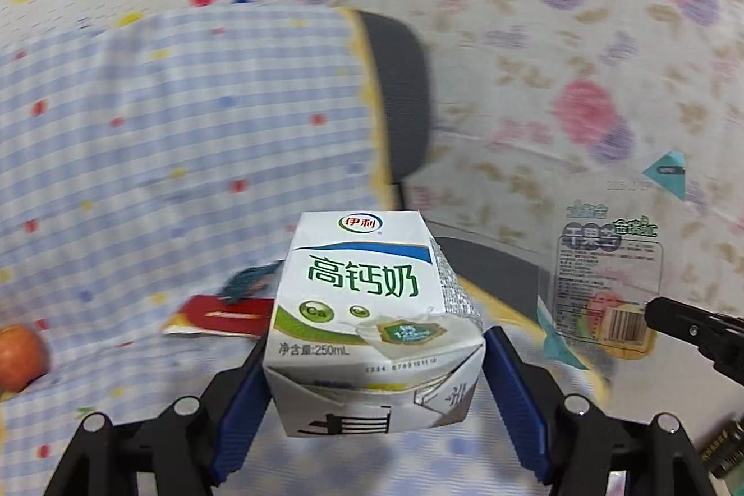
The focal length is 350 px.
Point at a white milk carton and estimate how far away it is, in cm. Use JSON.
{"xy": [377, 344], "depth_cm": 10.3}
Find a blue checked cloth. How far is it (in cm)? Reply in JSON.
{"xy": [112, 172], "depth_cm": 26.2}
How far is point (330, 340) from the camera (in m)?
0.103
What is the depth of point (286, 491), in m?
0.171
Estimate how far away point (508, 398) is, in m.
0.089
